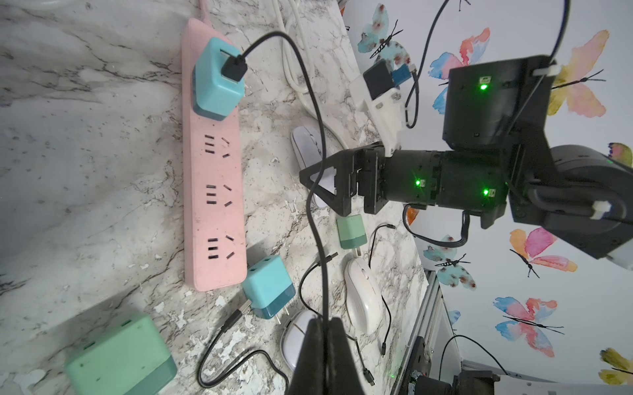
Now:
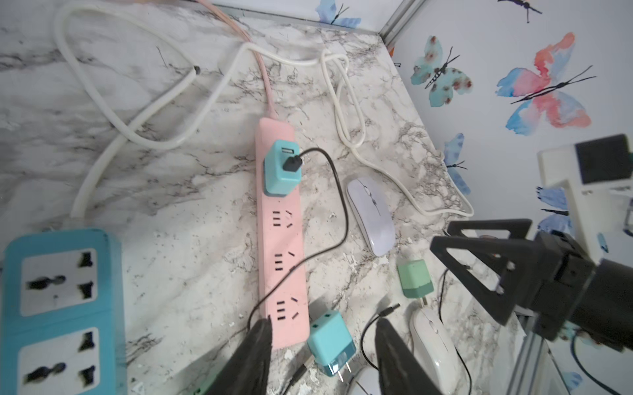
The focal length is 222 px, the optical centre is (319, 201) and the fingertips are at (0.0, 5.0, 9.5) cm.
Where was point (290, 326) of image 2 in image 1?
[224, 266]
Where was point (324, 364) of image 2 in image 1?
[261, 307]
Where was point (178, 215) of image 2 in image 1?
[54, 116]
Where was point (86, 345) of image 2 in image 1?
out of view
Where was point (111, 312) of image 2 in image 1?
out of view
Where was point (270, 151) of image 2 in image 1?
[203, 52]
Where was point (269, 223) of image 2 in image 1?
[200, 148]
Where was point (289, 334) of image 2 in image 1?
[222, 275]
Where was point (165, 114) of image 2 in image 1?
out of view
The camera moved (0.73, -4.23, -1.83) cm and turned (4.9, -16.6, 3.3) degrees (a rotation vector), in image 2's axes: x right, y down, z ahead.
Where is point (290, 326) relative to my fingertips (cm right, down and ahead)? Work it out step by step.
Match in image 1: (224, 266)
Lens distortion: small, but non-square pixels can throw off triangulation
Estimated depth: about 21.3 cm
Right of the camera: about -2.8 cm
Down from the camera: about 11.3 cm
Offset = (right, down, depth) - fingertips = (-2.8, 11.3, 21.3) - (0.0, 5.0, 9.5) = (-2.8, 6.3, 11.8) cm
Between the fingers? no
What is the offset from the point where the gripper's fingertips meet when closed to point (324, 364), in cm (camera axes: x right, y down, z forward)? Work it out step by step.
Match in image 1: (261, 307)
Lens distortion: small, but non-square pixels can throw off triangulation
Estimated depth: about 22.3 cm
Right of the camera: about 0.5 cm
Down from the camera: about 15.4 cm
Offset = (right, down, depth) - fingertips = (0.5, 15.4, 22.3) - (0.0, 5.0, 9.5) = (0.5, 10.4, 12.8) cm
Between the fingers? no
